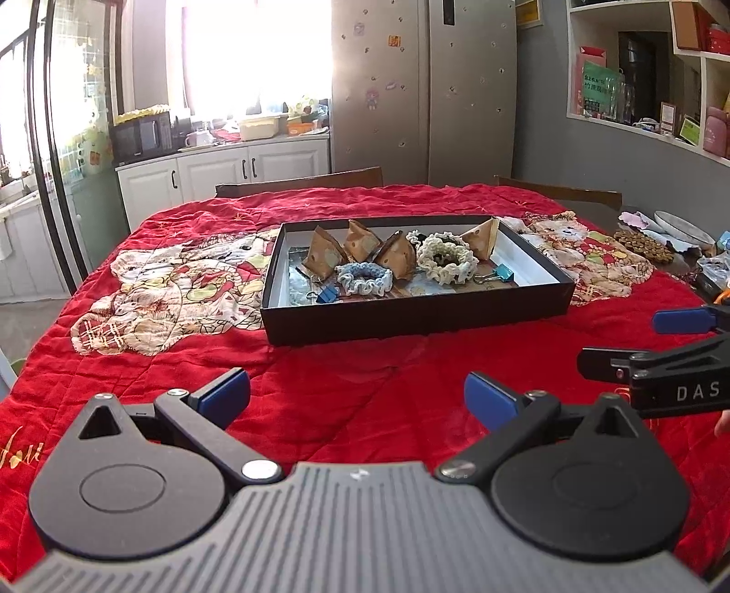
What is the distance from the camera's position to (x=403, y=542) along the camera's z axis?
0.137 ft

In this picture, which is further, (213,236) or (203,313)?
(213,236)

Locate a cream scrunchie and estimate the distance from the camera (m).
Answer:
(445, 257), 0.398 m

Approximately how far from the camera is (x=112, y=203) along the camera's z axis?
1.751 metres

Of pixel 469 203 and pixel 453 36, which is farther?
pixel 453 36

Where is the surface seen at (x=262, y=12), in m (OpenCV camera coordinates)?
(-0.664, -1.868, 1.644)

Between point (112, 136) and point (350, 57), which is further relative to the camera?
point (112, 136)

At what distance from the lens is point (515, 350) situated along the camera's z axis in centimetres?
28.8

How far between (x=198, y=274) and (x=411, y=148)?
4.312ft

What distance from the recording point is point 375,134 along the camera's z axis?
1432 mm

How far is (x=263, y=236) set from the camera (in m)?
0.529

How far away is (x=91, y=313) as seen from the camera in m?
0.333

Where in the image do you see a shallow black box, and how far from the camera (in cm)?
[410,319], 30.4 cm

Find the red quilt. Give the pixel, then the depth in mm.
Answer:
(365, 365), 282 mm

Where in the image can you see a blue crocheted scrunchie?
(365,278)

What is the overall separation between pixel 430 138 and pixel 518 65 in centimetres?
69.0

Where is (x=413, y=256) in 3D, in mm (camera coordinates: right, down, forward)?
(59, -38, 380)

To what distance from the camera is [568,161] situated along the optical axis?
47.38 inches

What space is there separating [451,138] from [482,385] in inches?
62.61

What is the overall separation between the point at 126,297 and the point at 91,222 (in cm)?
187.5

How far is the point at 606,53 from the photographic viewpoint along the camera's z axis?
2.896ft
